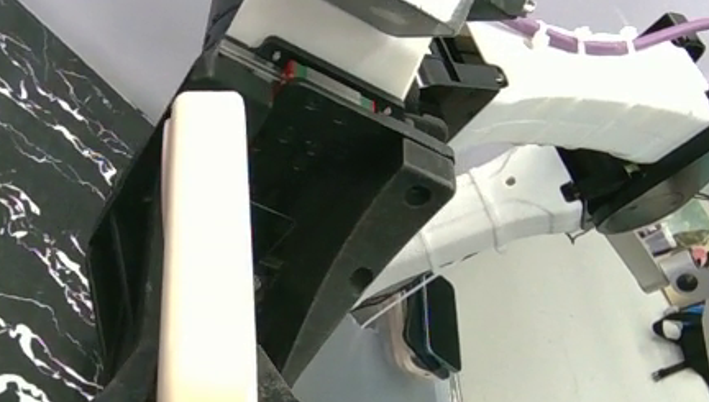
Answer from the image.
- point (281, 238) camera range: 24.6cm
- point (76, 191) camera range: 58.6cm
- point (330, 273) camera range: 22.6cm
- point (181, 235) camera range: 9.7cm
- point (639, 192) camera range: 50.1cm
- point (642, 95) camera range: 42.8cm
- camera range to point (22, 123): 57.0cm
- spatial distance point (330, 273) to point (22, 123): 44.9cm
